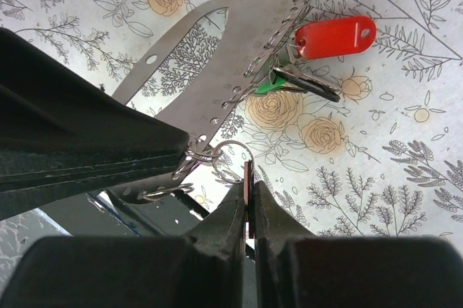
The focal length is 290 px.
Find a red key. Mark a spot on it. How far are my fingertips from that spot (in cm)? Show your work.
Where the fingertips would meet: pixel (250, 187), depth ≈ 14.9 cm
Red key: pixel (342, 36), depth ≈ 16.6 cm
Ahead = object depth − fingertip depth = 16.6 − 14.9 = 1.7 cm
Right of the fingertips ≈ 5.3 cm
Down from the fingertips ≈ -8.5 cm
Distance = √(ahead² + right² + down²) = √(1.7² + 5.3² + (-8.5)²) = 10.2 cm
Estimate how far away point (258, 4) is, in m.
0.176
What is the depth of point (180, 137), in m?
0.105
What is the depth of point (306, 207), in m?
0.227
